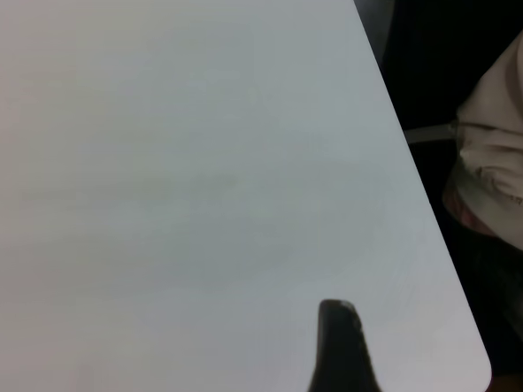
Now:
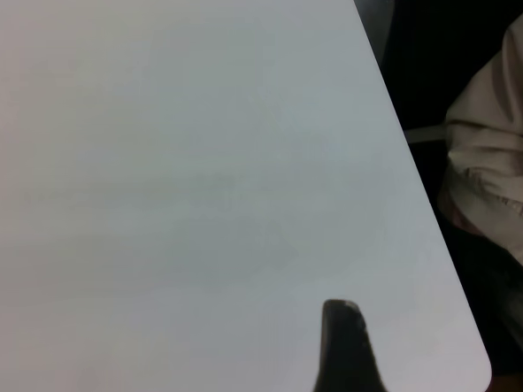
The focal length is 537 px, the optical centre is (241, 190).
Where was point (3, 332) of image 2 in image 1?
[2, 332]
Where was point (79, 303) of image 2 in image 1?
[78, 303]
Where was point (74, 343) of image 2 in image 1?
[73, 344]
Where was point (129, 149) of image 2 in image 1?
[128, 150]
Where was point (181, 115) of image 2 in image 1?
[181, 116]
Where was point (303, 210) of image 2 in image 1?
[301, 210]
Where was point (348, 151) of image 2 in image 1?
[347, 151]
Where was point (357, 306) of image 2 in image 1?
[353, 306]
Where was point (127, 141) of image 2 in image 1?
[127, 141]
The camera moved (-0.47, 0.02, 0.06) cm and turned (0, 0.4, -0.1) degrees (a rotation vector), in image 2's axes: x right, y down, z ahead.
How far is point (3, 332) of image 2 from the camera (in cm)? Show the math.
Match in image 1: (2, 332)
Lens distortion: small
Without the rotation = (2, 332) rotated by (0, -0.4, 0.1) degrees = (-3, 332)
Disparity in x = -3 − 3 = -6 px, too small to triangulate
Estimated depth ≈ 43.5 cm
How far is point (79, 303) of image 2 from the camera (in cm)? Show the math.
Match in image 1: (78, 303)
Lens distortion: small
Without the rotation = (78, 303) rotated by (0, -0.4, 0.1) degrees = (74, 303)
Disparity in x = 74 − 79 = -5 px, too small to triangulate
Estimated depth ≈ 45.2 cm
